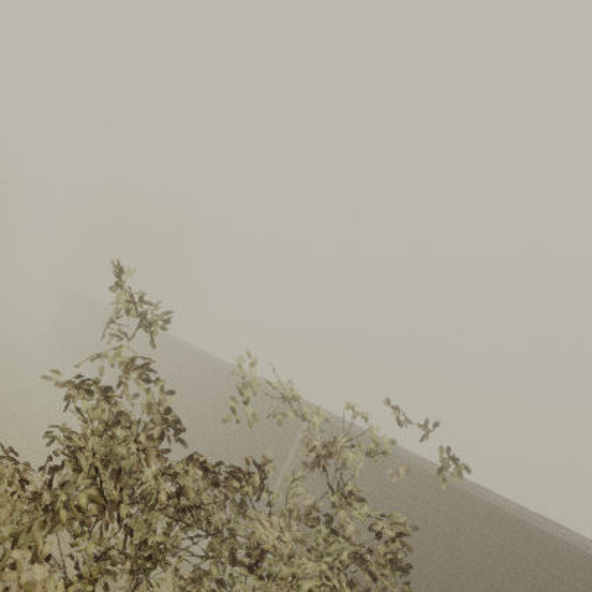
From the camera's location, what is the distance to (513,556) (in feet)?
31.4

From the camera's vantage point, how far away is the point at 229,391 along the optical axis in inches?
672

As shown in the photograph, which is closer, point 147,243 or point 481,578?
point 481,578

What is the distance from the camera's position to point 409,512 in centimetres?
1111

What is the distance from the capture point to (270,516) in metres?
4.97

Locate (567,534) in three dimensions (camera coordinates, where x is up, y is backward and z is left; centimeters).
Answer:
(-460, -977, -519)

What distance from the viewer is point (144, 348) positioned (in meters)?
22.7

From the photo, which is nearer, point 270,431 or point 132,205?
point 270,431

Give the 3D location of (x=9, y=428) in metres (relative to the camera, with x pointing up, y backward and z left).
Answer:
(-4.46, -15.10, 9.68)

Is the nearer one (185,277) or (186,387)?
(186,387)

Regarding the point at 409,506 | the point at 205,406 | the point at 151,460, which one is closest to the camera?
the point at 151,460

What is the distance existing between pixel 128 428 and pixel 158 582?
122cm

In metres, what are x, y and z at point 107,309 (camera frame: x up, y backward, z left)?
(-0.84, -27.45, 11.49)

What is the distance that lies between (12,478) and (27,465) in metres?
0.32

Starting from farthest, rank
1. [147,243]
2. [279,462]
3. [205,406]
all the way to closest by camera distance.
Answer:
[147,243]
[205,406]
[279,462]

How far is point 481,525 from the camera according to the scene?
33.3 feet

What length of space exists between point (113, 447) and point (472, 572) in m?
9.07

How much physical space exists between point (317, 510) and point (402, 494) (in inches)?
274

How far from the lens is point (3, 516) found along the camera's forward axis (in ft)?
10.0

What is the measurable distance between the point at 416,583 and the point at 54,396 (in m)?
17.9
